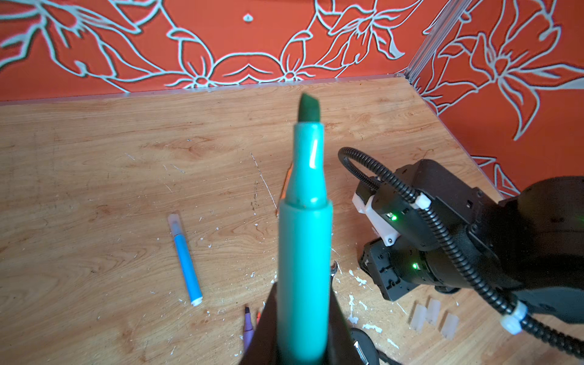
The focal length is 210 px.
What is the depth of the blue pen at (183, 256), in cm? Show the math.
Actual size ≈ 13.6 cm
Edge pixels: (171, 214), (198, 304)
Apparent size = √((198 − 171)² + (304 − 214)²) = 94 px
Distance = focal length × actual size ÷ apparent size = 210 × 13.6 ÷ 94 = 30.4 cm
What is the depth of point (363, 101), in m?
0.586
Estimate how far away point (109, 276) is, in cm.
28.6
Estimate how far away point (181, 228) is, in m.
0.330
